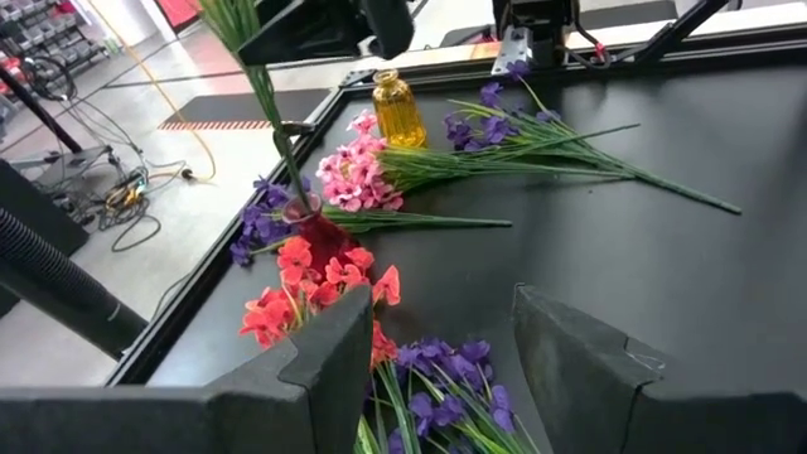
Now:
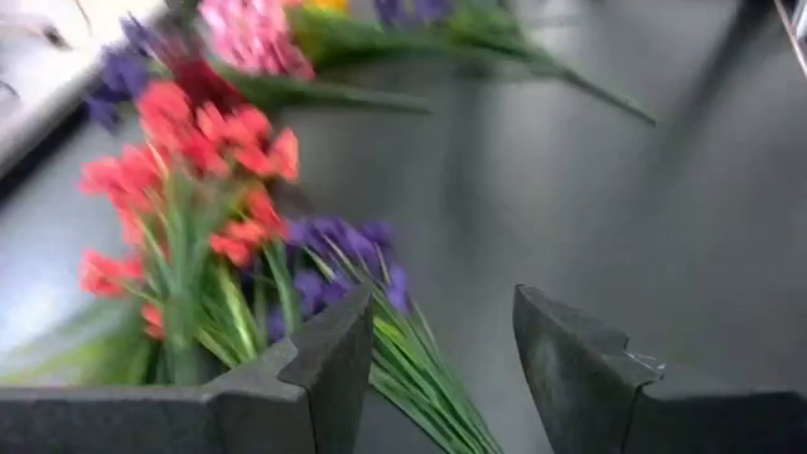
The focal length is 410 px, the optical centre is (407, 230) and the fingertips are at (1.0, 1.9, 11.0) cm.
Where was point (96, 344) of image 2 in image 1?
out of view
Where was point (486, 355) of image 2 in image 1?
out of view
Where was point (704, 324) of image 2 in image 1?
out of view
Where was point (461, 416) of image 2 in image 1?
out of view
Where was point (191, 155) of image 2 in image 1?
[314, 293]
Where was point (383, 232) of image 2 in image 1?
[481, 351]
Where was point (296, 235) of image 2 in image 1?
[404, 357]
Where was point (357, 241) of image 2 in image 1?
[459, 362]
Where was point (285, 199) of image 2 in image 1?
[391, 323]
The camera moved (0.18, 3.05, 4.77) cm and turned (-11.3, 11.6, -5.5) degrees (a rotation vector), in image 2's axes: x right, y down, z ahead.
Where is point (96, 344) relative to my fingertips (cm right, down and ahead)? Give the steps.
In image 1: out of view, so can't triangulate
Depth: about 25.7 cm
Right of the camera: about -19.8 cm
Down from the camera: about 7.3 cm
From the fingertips = (right, down, depth) - fingertips = (-19.8, 7.3, 25.7) - (1.0, 1.9, 11.0) = (-20.8, 5.4, 14.7) cm
Is that point where the fingertips would close? no
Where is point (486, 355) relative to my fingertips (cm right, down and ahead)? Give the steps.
In image 1: out of view, so can't triangulate
Depth: about 27.0 cm
Right of the camera = (x - centre x) * depth / focal length = (486 - 407) * 27.0 / 410 = 5.2 cm
Down from the camera = (y - centre y) * depth / focal length = (355 - 230) * 27.0 / 410 = 8.2 cm
From the fingertips = (right, down, depth) - fingertips = (5.2, 8.2, 27.0) - (1.0, 1.9, 11.0) = (4.2, 6.3, 16.0) cm
Is that point where the fingertips would close? no
